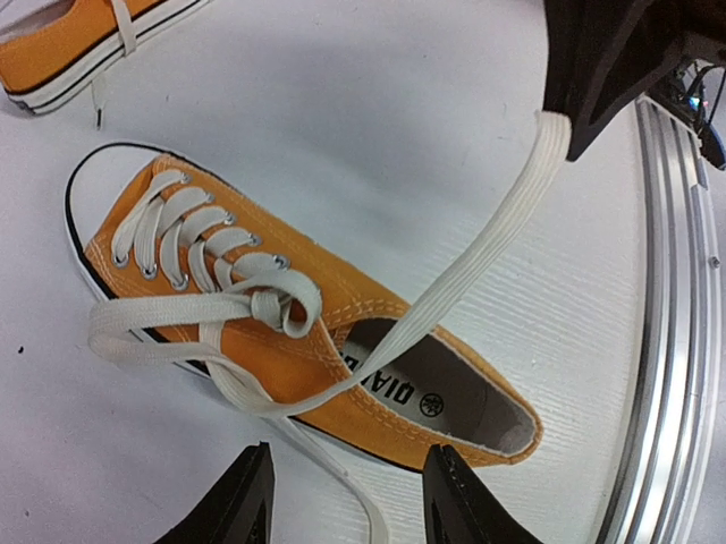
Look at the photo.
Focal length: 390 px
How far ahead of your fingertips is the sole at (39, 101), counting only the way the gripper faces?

16.6 cm

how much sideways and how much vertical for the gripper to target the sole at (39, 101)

22.8 cm to the left, then 10.9 cm up

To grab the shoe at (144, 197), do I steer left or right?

left

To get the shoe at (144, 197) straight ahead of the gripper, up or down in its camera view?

up

